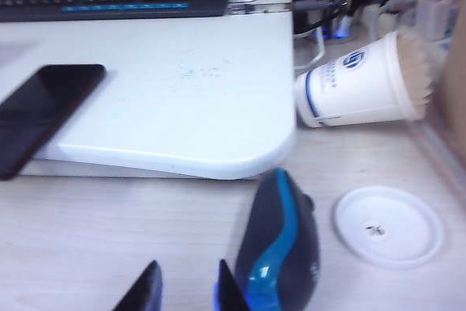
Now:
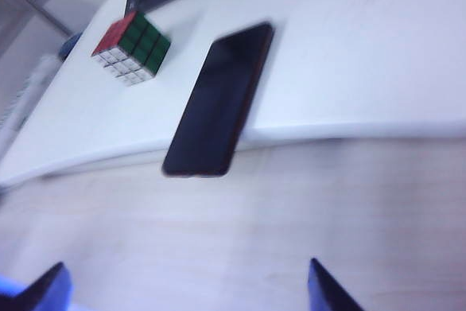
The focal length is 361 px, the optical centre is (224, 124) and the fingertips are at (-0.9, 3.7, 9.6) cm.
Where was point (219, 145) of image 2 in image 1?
[15, 151]
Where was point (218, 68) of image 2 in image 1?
[37, 88]
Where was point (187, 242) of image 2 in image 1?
out of view
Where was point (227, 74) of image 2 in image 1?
[45, 95]
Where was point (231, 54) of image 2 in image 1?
[55, 79]
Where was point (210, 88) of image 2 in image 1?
[23, 103]
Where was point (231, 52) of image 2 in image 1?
[55, 78]
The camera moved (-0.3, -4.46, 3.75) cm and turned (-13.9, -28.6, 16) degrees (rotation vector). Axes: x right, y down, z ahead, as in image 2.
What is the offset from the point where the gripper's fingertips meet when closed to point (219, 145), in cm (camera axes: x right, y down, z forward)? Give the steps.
Match in image 1: (15, 151)
Lens distortion: small
Without the rotation = (15, 151) rotated by (13.9, 28.6, -16) degrees = (215, 90)
Shift in y = 90 - 145 = -55 px
Pixels from centre = 90 - 124 = -34 px
Depth = (focal length * move down - pixels from centre * move ahead) / shift = (361 * (-4.46) - (-34) * 3.75) / (-55) = (-1610.06 - (-127.5)) / (-55) = -1482.56 / (-55) = 27.0 cm
Right of the camera = (x - centre x) * depth / focal length = (219 - 224) * 27.0 / 361 = -0.4 cm
Down from the camera = (y - centre y) * depth / focal length = (145 - 124) * 27.0 / 361 = 1.6 cm
Offset = (right, down, depth) - fingertips = (-0.4, 1.6, 27.0) - (-0.9, 3.7, 9.6) = (0.5, -2.1, 17.4) cm
Between the fingers? no
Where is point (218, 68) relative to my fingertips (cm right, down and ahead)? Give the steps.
Match in image 1: (37, 88)
Lens distortion: small
Without the rotation = (37, 88) rotated by (13.9, 28.6, -16) degrees = (213, 31)
Shift in y = 31 - 68 = -37 px
Pixels from centre = 31 - 124 = -93 px
Depth = (focal length * move down - pixels from centre * move ahead) / shift = (361 * (-4.46) - (-93) * 3.75) / (-37) = (-1610.06 - (-348.75)) / (-37) = -1261.31 / (-37) = 34.1 cm
Right of the camera = (x - centre x) * depth / focal length = (218 - 224) * 34.1 / 361 = -0.6 cm
Down from the camera = (y - centre y) * depth / focal length = (68 - 124) * 34.1 / 361 = -5.3 cm
Offset = (right, down, depth) - fingertips = (-0.6, -5.3, 34.1) - (-0.9, 3.7, 9.6) = (0.3, -9.0, 24.5) cm
Between the fingers? no
